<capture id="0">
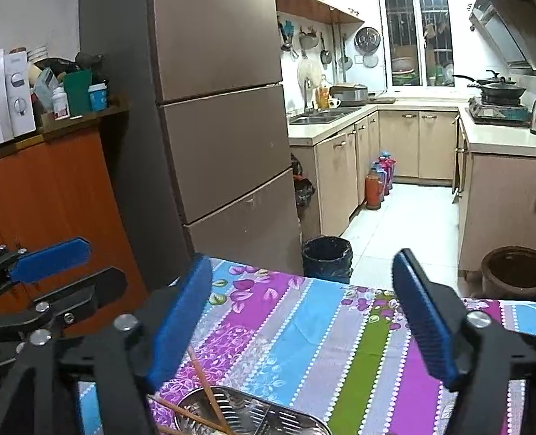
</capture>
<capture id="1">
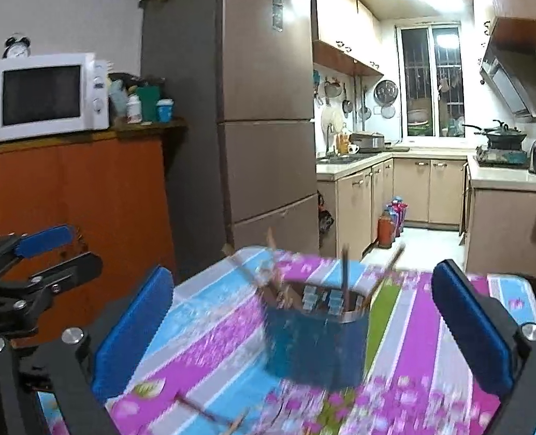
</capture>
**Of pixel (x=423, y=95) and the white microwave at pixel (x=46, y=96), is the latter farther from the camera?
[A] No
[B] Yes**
A

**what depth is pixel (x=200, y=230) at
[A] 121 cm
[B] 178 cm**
A

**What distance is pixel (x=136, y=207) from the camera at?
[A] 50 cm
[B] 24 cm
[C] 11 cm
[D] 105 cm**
D

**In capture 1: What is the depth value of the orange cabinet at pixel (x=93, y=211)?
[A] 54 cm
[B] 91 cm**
B

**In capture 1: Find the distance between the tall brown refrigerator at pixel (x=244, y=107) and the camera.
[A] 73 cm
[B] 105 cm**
B

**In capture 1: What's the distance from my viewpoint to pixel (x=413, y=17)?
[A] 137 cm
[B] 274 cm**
B

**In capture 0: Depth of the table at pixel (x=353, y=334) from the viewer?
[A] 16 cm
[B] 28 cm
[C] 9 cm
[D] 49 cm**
D

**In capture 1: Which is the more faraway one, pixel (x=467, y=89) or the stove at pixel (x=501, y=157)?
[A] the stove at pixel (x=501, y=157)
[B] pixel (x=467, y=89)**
B

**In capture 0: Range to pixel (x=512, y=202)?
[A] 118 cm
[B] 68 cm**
A

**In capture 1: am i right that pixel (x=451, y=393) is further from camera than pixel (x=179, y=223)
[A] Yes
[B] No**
B

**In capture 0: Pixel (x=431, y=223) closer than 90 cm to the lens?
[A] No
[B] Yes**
A

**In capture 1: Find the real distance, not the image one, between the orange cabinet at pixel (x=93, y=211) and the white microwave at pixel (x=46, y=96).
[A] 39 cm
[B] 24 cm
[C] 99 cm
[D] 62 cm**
A

